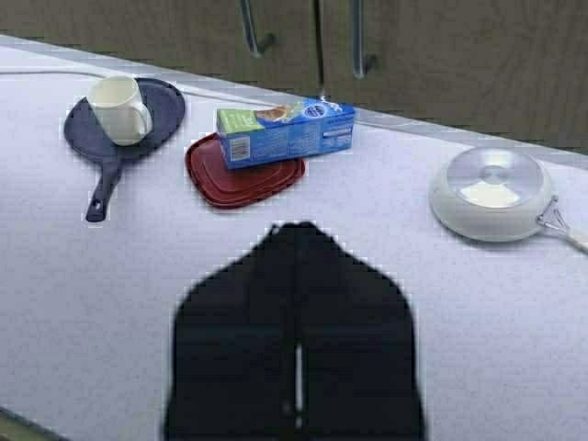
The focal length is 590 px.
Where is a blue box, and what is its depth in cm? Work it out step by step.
Location: (307, 128)
Opposite edges: (221, 139), (353, 122)
Size in pixels = √((353 − 221)² + (139 − 122)²) = 133 px
Physical size ≈ 17.6 cm
Distance = focal length × physical size ÷ size in pixels = 590 × 17.6 ÷ 133 = 78.1 cm
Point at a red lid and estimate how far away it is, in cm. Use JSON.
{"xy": [230, 188], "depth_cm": 78.9}
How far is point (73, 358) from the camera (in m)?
0.65
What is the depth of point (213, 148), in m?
0.84
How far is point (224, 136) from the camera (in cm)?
75.7
